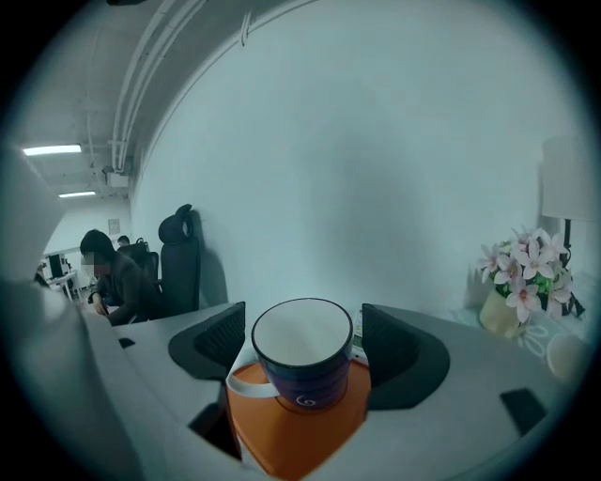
Question: Distance from the spot at (341,207) to the spot at (430,256) in centimetres? A rough figure will do.
Answer: About 21 centimeters, straight-line.

Question: What's the depth of the spot at (419,271) in this frame in centimetres? A rough figure will do.
Answer: The spot at (419,271) sits about 24 centimeters away.

Question: The spot at (292,215) — depth in centimetres? A rough figure will do.
Answer: 35 centimeters from the camera.

Question: Compare the depth of the spot at (395,124) and the spot at (247,218); which is closer to the camera?
Answer: The spot at (395,124) sits closer.

